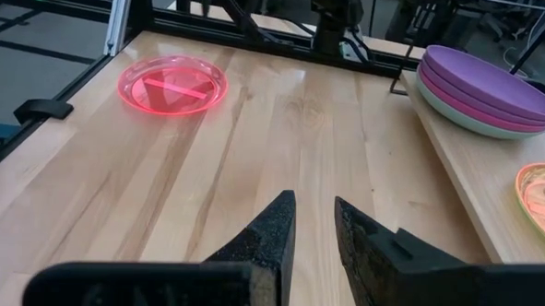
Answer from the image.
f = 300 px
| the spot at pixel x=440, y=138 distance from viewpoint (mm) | 381 |
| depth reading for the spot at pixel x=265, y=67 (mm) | 541 |
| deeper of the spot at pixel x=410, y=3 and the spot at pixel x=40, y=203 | spot at pixel x=410, y=3 |
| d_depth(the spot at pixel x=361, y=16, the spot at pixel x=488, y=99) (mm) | 180 |
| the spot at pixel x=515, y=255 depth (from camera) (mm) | 272 |
